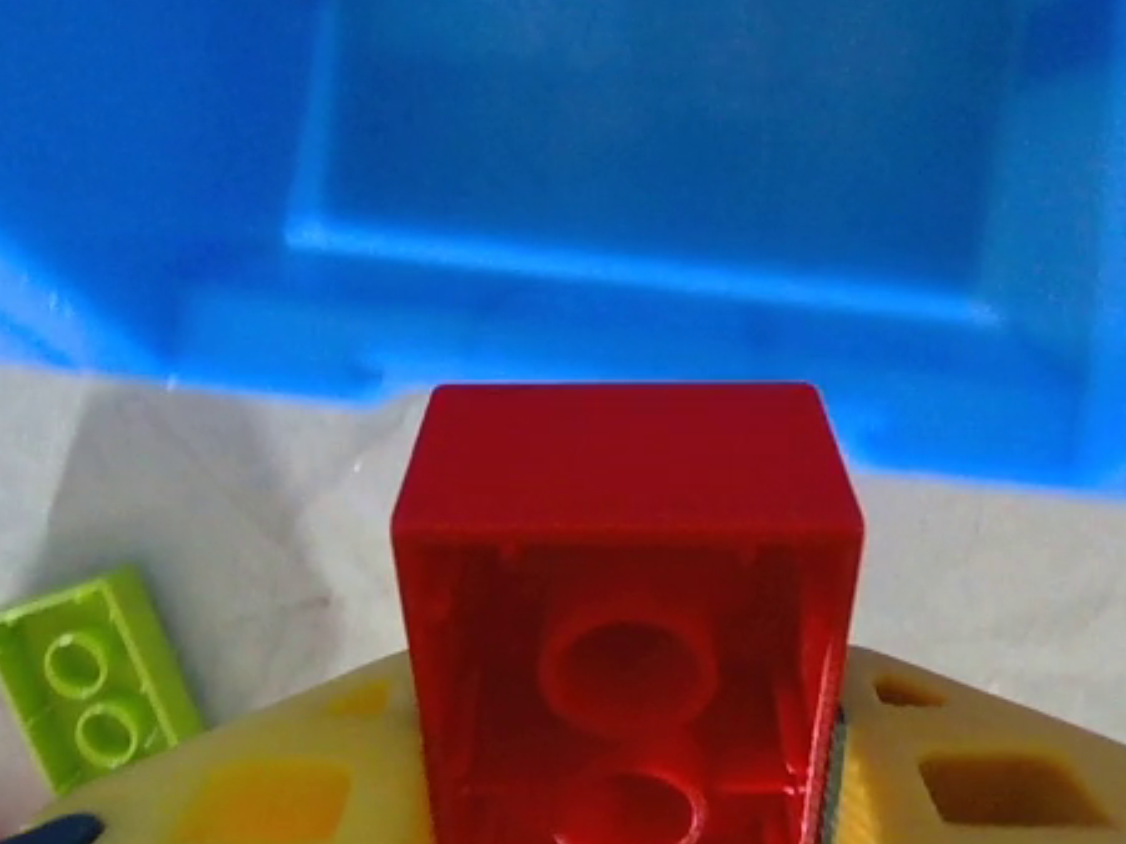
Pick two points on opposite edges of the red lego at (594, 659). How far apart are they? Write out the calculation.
Actual span ≈ 3.1 cm
Opposite edges: (413, 659), (842, 659)
Span in pixels = 842 − 413 = 429 px
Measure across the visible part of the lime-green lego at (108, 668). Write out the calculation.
Actual span ≈ 3.4 cm
Opposite edges: (12, 709), (169, 643)
Span in pixels = √((169 − 12)² + (709 − 643)²) = 170 px
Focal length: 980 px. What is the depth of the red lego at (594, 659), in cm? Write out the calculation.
Distance = focal length × actual span / span in pixels = 980 × 3.1 / 429 = 7.1 cm
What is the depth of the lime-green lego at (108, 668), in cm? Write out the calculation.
Distance = focal length × actual span / span in pixels = 980 × 3.4 / 170 = 19.6 cm
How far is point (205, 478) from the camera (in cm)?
20.3
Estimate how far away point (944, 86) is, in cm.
17.8
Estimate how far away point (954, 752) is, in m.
0.070
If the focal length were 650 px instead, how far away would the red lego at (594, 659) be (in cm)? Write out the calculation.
Distance = focal length × actual span / span in pixels = 650 × 3.1 / 429 = 4.7 cm
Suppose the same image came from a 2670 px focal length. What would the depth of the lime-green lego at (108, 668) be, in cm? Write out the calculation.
Distance = focal length × actual span / span in pixels = 2670 × 3.4 / 170 = 53.4 cm
